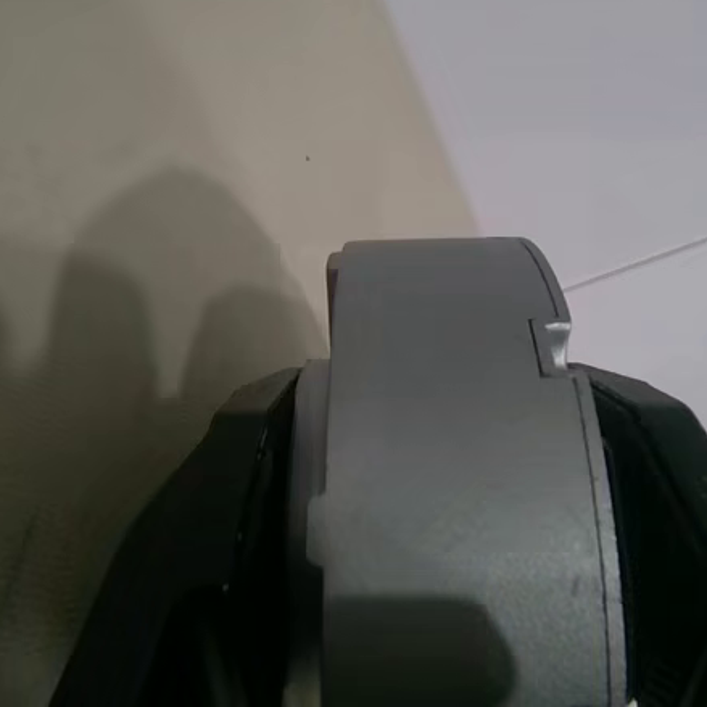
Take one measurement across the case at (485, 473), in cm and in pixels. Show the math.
True span ≈ 3.0 cm
Edge pixels: (325, 478), (605, 471)
Span in the image = sqrt((605 - 325)^2 + (478 - 471)^2) = 280 px
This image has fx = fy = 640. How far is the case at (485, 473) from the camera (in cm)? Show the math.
Distance = focal length * true span / span in the image = 640 * 3.0 / 280 = 6.9 cm
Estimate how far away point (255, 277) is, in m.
0.144
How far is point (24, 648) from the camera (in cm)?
7.1
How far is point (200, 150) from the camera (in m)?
0.139
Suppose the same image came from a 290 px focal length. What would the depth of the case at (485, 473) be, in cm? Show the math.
Distance = focal length * true span / span in the image = 290 * 3.0 / 280 = 3.1 cm
